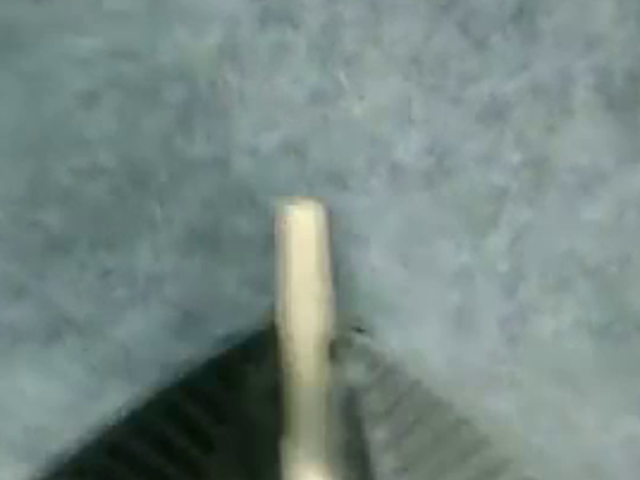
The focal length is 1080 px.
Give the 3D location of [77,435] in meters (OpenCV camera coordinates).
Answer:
(-0.028, 0.023, 0.126)

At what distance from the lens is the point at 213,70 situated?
0.112 meters

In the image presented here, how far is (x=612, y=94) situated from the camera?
4.39 inches

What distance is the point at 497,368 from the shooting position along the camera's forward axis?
0.122 meters

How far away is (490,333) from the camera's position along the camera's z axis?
120 mm

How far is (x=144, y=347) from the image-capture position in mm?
122

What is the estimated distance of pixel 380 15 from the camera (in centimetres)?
11.0

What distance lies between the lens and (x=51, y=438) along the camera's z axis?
0.126m

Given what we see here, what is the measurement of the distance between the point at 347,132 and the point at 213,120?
0.56 inches

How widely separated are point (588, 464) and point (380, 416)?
0.030 meters

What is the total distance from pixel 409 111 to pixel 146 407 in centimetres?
4.1

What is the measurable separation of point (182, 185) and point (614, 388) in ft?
0.175

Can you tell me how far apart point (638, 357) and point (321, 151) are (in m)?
0.042

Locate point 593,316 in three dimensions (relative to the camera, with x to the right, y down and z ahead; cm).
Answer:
(3.0, 0.8, 11.9)

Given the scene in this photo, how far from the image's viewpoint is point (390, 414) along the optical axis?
110mm

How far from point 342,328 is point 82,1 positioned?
0.045 meters

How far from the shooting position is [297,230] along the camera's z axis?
11.7cm

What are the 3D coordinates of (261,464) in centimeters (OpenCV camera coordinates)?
(-0.6, 2.5, 12.0)
